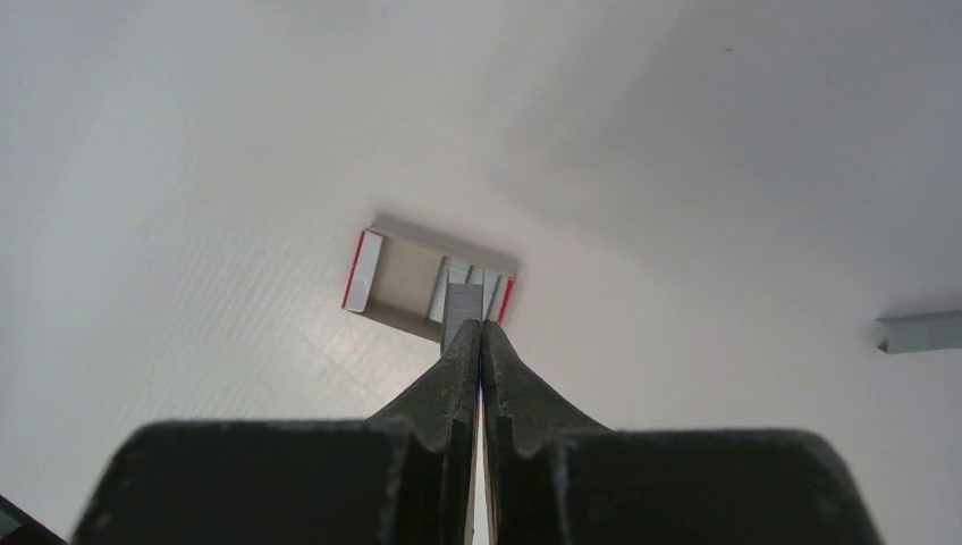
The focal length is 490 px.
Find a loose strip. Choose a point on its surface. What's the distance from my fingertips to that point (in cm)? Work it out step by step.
Where the fingertips would meet: at (479, 329), depth ≈ 14.9 cm
Loose strip: at (919, 333), depth ≈ 18.8 cm
Forward = object depth − fingertip depth = 18.8 − 14.9 = 3.9 cm
Right of the fingertips ≈ 17.1 cm
Down from the fingertips ≈ 0.6 cm
Total distance = √(forward² + right² + down²) = √(3.9² + 17.1² + 0.6²) = 17.5 cm
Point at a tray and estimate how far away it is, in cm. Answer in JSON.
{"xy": [397, 285], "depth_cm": 21.9}
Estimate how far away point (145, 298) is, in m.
0.24
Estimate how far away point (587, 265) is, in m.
0.21
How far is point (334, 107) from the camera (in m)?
0.20
